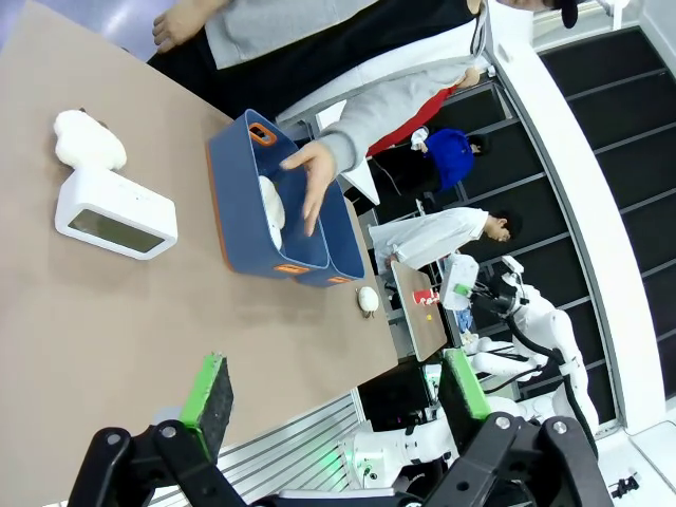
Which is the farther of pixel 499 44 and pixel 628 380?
pixel 499 44

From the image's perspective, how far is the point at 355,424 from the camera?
1099 mm

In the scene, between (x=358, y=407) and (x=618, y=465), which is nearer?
(x=358, y=407)

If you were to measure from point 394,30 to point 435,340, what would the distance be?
1.959 meters

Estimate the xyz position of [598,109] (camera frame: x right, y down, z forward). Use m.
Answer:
(2.915, -1.675, 3.345)

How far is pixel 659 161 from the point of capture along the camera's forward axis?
3084 mm

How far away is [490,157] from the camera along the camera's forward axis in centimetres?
392.4

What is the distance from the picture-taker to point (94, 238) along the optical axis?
1.131 ft

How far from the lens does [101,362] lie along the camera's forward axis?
1.067 ft

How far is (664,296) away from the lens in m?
3.123

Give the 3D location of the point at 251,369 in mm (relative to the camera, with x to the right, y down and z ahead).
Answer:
(-128, 165, 549)

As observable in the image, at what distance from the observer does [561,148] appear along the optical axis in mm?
3543

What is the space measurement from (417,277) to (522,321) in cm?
145.7

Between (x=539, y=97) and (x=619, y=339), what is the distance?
9.264 ft

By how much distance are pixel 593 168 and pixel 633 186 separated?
532 mm

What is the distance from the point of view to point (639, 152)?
318.3cm

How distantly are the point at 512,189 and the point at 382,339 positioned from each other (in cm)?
340.1

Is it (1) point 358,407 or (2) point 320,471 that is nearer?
(2) point 320,471

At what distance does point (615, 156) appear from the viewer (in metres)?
3.313

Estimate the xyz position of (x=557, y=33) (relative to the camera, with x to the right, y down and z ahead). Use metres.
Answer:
(2.532, -2.605, 3.348)

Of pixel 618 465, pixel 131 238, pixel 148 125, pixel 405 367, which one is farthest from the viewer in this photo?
pixel 618 465

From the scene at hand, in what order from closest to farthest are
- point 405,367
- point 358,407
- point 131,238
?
point 131,238 → point 358,407 → point 405,367

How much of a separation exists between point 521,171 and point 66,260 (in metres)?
4.279
